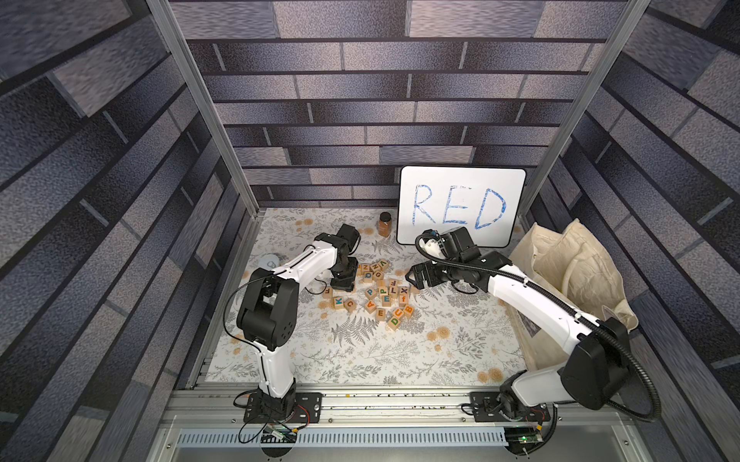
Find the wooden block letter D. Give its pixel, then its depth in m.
(393, 323), 0.882 m
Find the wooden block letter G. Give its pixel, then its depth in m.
(350, 304), 0.921 m
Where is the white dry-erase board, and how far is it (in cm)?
(487, 201), 96.6 cm
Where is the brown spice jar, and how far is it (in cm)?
(385, 223), 107.9 cm
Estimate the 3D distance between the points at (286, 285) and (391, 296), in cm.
50.1
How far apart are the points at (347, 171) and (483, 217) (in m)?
0.553
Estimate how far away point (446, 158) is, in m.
1.094
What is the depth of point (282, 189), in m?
1.197
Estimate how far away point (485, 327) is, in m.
0.902
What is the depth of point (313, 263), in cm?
60.3
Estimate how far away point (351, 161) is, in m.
1.095
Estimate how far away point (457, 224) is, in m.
0.999
